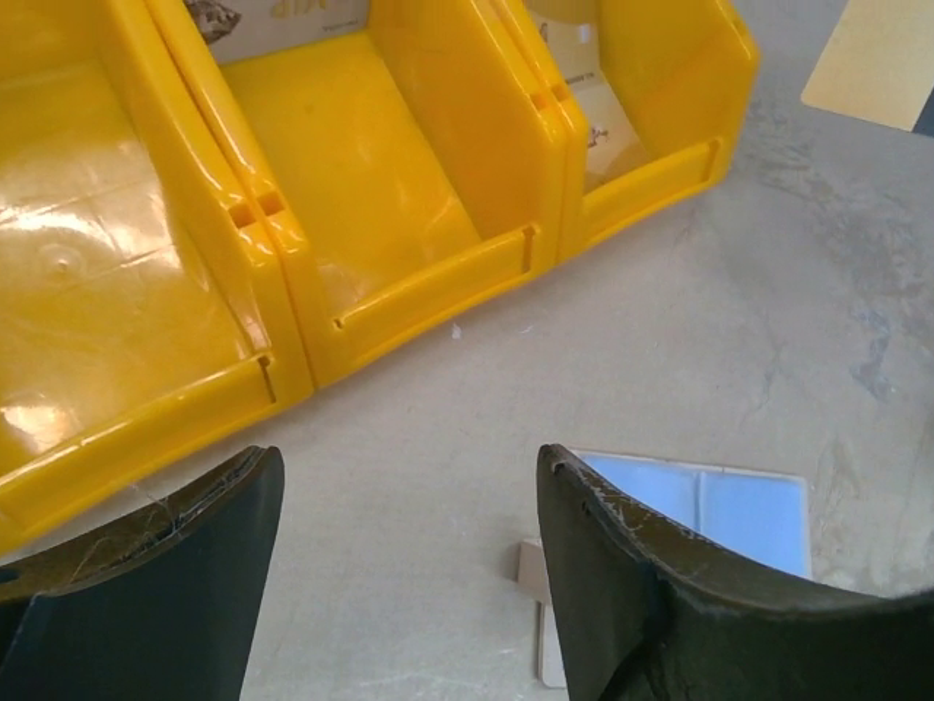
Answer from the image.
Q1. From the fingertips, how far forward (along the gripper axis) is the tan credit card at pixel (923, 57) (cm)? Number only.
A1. 12.4

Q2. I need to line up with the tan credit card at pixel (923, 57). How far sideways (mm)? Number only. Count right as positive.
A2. 164

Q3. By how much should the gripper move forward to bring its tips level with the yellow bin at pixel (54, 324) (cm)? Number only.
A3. 8.8

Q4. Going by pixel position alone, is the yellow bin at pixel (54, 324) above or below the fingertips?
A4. above

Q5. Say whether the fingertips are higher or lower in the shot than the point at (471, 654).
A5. higher

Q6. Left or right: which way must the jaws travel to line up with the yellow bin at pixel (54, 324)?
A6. left

